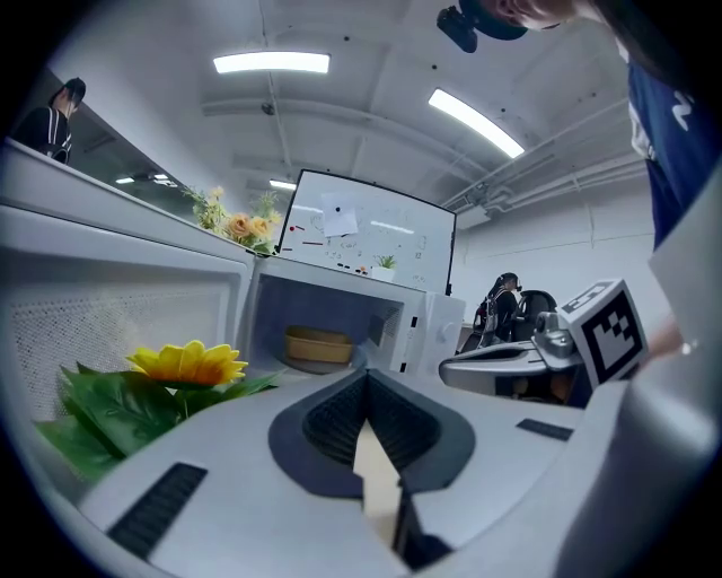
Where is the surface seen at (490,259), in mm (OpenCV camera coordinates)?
(2573, -607, 2971)

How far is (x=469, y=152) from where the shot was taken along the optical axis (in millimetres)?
2051

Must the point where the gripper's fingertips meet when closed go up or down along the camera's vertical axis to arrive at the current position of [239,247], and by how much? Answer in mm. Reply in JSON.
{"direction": "up", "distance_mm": 109}

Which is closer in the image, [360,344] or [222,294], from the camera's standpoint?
[222,294]

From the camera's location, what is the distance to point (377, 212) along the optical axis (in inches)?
42.82

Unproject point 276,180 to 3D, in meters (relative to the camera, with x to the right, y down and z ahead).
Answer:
(-1.816, -2.291, 2.998)

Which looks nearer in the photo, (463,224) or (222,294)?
(222,294)

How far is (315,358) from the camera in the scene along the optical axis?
361 millimetres

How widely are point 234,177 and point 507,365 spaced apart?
199.72 inches

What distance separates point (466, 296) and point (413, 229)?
9.860ft

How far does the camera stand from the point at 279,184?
3.110 meters

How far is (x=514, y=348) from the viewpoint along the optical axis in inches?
5.66

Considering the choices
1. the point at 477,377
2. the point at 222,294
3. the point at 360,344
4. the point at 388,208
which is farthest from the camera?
the point at 388,208

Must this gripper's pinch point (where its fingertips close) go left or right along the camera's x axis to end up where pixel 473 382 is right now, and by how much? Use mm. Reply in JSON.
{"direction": "right", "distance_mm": 94}

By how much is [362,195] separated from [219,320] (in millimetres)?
1124

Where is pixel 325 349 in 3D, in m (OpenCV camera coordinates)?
(-0.085, 0.136, 0.366)

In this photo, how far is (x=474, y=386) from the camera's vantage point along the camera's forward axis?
0.424ft

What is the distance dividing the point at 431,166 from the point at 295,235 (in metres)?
3.035

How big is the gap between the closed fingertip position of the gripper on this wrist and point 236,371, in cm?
11.1

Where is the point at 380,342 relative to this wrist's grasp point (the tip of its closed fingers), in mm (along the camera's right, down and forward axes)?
(35, 80, 300)

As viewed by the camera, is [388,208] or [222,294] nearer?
[222,294]

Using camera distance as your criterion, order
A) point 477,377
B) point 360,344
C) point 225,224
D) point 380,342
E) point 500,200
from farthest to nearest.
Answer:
point 500,200 → point 360,344 → point 380,342 → point 225,224 → point 477,377

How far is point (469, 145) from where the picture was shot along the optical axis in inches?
75.36

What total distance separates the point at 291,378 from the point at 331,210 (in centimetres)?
101.0

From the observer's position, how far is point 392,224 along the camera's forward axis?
1.106 meters

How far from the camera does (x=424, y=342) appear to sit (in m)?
0.324

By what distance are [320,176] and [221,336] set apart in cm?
117.1
